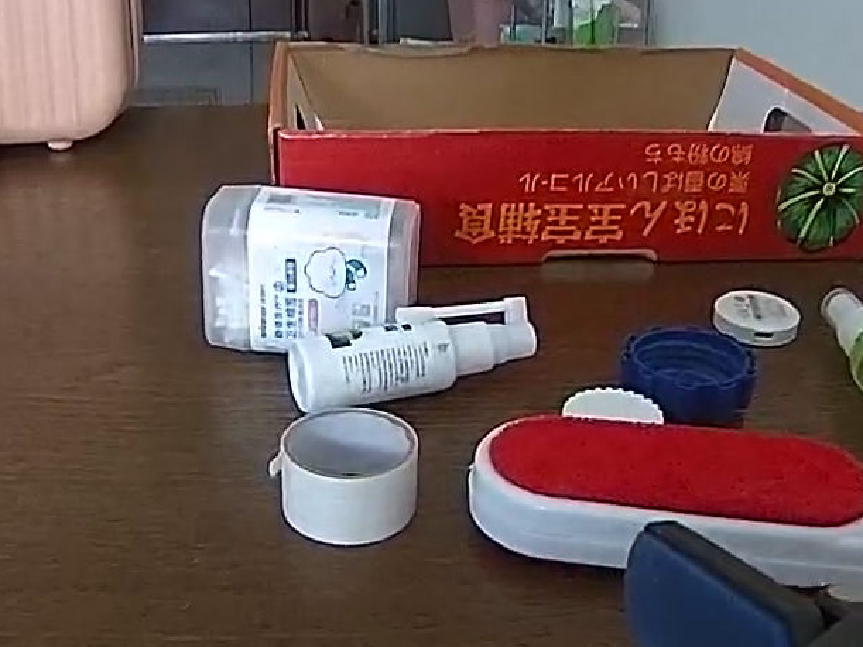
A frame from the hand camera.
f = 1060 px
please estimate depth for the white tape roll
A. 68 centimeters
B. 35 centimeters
B.
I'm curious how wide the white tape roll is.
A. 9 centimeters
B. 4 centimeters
B.
